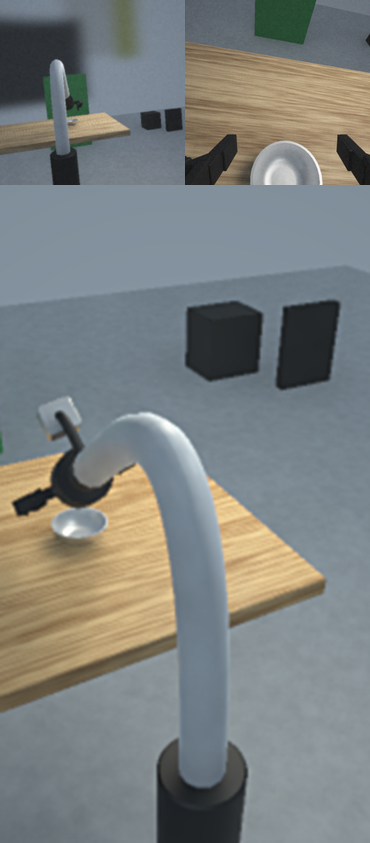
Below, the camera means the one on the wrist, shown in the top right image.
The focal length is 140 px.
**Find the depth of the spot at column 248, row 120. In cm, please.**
23.9 cm

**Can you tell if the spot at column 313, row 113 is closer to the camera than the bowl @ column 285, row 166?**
no

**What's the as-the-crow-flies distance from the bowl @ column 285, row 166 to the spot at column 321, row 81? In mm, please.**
204 mm

